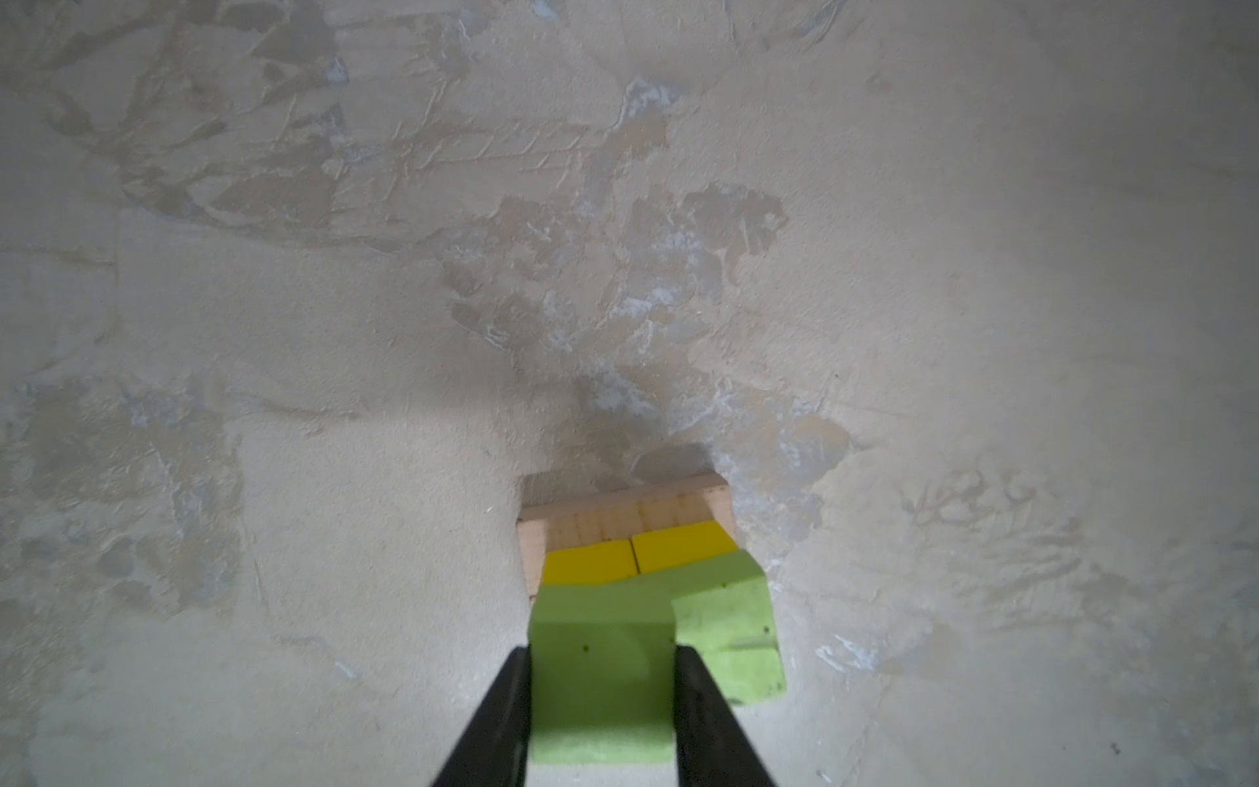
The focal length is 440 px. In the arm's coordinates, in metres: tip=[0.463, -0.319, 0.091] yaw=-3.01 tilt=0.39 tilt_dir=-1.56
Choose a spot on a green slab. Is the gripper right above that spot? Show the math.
Green slab: pixel (725, 614)
Spot straight below the gripper: (601, 635)
Offset right in the picture ~ 0.031 m
Offset up in the picture ~ -0.003 m
Picture right, in the arm's axes = (cos(yaw), sin(yaw)) = (cos(-3.01), sin(-3.01)) = (-0.991, -0.131)
Picture up, in the arm's axes = (-sin(yaw), cos(yaw)) = (0.131, -0.991)
Move = offset right * picture right + offset up * picture up = 0.031 * (-0.991, -0.131) + (-0.003) * (0.131, -0.991) = (-0.031, -0.001) m
Target = tip + move = (0.463, -0.319) + (-0.031, -0.001) = (0.432, -0.320) m
Length of the move = sqrt((-0.031)**2 + (-0.001)**2) = 0.031 m
Lined up (within 0.02 m)? 0.031 >= 0.02, so no
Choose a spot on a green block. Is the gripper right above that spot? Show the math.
Green block: pixel (599, 687)
Spot straight below the gripper: (601, 635)
Offset right in the picture ~ 0.000 m
Offset up in the picture ~ -0.009 m
Picture right, in the arm's axes = (cos(yaw), sin(yaw)) = (cos(-3.01), sin(-3.01)) = (-0.991, -0.131)
Picture up, in the arm's axes = (-sin(yaw), cos(yaw)) = (0.131, -0.991)
Move = offset right * picture right + offset up * picture up = 0.000 * (-0.991, -0.131) + (-0.009) * (0.131, -0.991) = (-0.001, 0.009) m
Target = tip + move = (0.463, -0.319) + (-0.001, 0.009) = (0.462, -0.310) m
Length of the move = sqrt((-0.001)**2 + 0.009**2) = 0.009 m
Lined up (within 0.02 m)? 0.009 < 0.02, so yes
